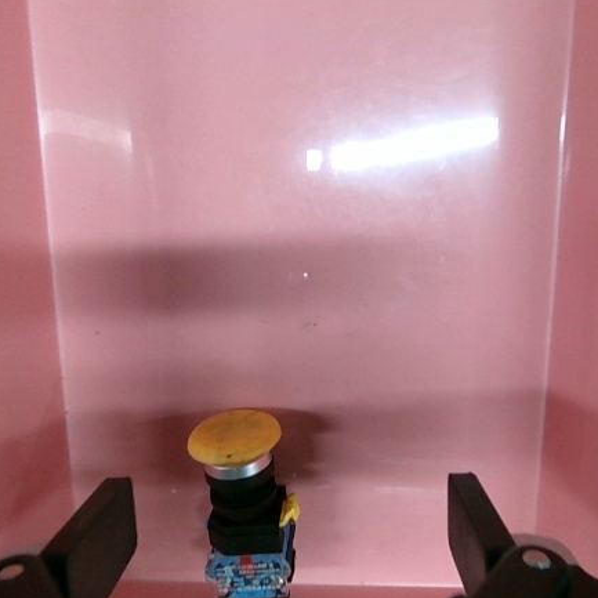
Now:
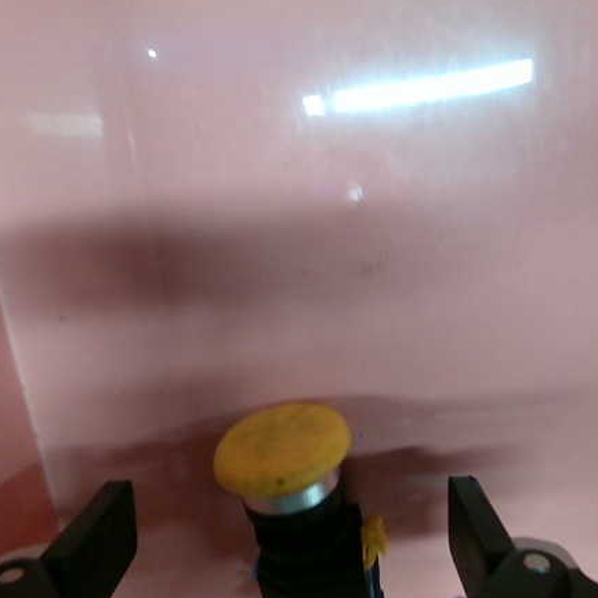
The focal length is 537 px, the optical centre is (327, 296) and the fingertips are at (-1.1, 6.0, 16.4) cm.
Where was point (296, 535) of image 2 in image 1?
[236, 496]
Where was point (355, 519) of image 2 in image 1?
[280, 494]
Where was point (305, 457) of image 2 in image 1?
[248, 443]
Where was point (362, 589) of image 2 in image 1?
[276, 539]
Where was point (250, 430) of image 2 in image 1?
[215, 423]
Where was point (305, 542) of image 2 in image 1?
[242, 501]
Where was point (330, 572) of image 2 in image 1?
[256, 525]
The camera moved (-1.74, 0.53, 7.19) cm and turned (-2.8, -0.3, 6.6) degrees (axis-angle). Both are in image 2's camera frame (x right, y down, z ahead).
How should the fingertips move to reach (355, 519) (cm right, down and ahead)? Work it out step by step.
Match in image 1: (280, 494)
Lens distortion: small
Corrected for the turn = (280, 494) rotated by (2.8, 0.3, -6.6) degrees = (305, 469)
Shift in x = 305 - 355 = -50 px
Pixels from centre = 305 - 327 = -22 px
Depth = (focal length * move right - pixels from centre * move ahead) / shift = (537 * (-1.74) - (-22) * 7.19) / (-50) = (-934.38 - (-158.18)) / (-50) = -776.2 / (-50) = 15.5 cm
Right of the camera = (x - centre x) * depth / focal length = (355 - 327) * 15.5 / 537 = 0.8 cm
Down from the camera = (y - centre y) * depth / focal length = (519 - 296) * 15.5 / 537 = 6.4 cm
From the fingertips = (right, down, depth) - fingertips = (0.8, 6.4, 15.5) - (-1.1, 6.0, 16.4) = (1.9, 0.4, -0.9) cm
Between the fingers? yes
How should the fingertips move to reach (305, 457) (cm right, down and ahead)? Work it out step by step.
Match in image 1: (248, 443)
Lens distortion: small
Corrected for the turn = (248, 443) rotated by (2.8, 0.3, -6.6) degrees = (268, 423)
Shift in x = 268 - 305 = -37 px
Pixels from centre = 268 - 327 = -59 px
Depth = (focal length * move right - pixels from centre * move ahead) / shift = (537 * (-1.74) - (-59) * 7.19) / (-37) = (-934.38 - (-424.21)) / (-37) = -510.17 / (-37) = 13.8 cm
Right of the camera = (x - centre x) * depth / focal length = (305 - 327) * 13.8 / 537 = -0.6 cm
Down from the camera = (y - centre y) * depth / focal length = (457 - 296) * 13.8 / 537 = 4.1 cm
From the fingertips = (right, down, depth) - fingertips = (-0.6, 4.1, 13.8) - (-1.1, 6.0, 16.4) = (0.5, -1.9, -2.6) cm
Between the fingers? no
